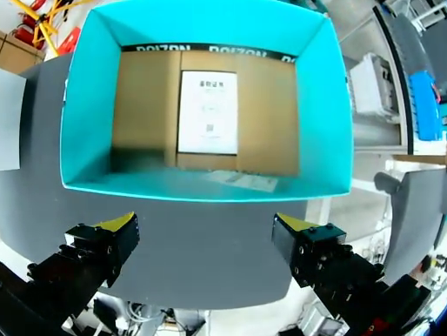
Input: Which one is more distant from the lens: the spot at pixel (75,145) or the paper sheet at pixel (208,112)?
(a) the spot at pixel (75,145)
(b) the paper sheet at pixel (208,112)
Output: b
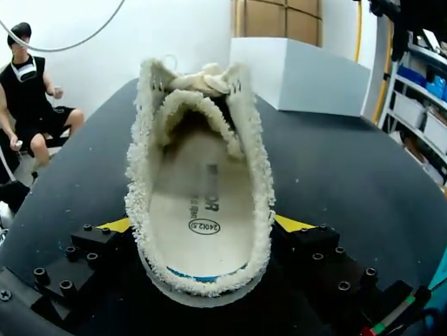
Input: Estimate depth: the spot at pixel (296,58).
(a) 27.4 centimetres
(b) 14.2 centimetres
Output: a
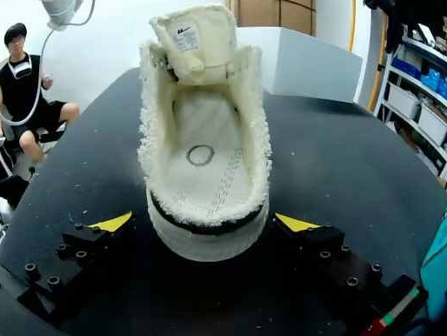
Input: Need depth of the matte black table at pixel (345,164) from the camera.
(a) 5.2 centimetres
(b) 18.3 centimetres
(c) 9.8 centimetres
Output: b
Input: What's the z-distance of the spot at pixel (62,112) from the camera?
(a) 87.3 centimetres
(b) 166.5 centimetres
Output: a
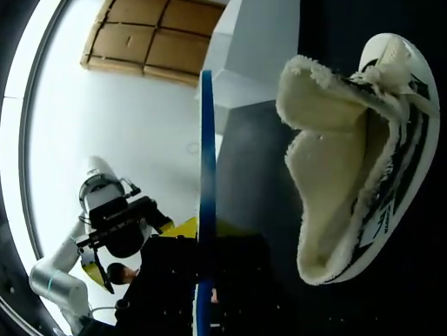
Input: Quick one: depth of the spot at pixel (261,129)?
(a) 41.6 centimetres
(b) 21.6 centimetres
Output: a
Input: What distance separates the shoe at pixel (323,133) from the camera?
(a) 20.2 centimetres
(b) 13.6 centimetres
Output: b
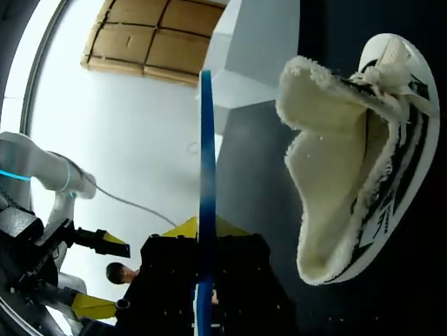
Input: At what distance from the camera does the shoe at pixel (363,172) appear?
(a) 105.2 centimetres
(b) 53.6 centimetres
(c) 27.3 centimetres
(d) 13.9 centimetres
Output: d
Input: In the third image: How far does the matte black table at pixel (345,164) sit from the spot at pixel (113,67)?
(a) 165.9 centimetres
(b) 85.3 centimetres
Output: a
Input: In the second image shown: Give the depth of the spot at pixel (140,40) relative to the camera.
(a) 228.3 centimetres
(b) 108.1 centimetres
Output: b
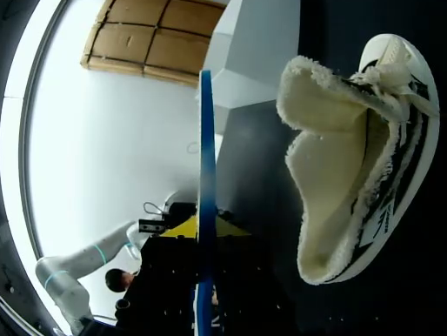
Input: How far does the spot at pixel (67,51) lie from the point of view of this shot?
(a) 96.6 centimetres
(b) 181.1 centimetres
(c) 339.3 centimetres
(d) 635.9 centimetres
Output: a
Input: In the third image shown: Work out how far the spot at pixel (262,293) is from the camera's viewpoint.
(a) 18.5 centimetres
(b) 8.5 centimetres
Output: b
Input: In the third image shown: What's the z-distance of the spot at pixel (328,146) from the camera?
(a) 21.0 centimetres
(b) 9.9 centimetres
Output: a
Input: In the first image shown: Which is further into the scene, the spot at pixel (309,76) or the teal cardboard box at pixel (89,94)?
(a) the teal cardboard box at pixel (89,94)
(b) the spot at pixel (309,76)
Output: b
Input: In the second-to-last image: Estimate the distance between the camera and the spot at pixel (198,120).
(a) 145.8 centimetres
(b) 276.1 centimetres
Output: a
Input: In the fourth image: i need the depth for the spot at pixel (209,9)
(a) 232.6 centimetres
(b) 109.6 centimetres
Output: b
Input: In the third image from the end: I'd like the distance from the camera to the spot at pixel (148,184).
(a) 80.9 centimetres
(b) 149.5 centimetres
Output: b
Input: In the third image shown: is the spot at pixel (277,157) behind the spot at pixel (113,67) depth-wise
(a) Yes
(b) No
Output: b
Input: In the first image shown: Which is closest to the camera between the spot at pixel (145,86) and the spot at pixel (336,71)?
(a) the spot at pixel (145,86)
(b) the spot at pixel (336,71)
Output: b
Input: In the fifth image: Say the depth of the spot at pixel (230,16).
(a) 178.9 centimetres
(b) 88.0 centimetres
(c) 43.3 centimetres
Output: c
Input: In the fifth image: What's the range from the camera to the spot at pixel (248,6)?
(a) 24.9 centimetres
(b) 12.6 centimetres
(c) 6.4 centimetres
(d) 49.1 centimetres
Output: a
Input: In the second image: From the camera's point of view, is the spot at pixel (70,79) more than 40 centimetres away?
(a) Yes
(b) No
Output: a
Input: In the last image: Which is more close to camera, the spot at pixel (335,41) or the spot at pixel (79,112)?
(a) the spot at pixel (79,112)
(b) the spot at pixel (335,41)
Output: b
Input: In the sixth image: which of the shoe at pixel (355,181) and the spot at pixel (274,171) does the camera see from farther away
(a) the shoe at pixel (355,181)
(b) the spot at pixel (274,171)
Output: b
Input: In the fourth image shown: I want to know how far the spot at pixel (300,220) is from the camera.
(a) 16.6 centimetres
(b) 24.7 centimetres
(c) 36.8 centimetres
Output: b
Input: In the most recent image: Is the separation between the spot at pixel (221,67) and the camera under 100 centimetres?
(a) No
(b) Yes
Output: b
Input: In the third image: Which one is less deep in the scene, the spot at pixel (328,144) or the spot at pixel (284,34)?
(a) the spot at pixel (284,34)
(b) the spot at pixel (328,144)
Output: b
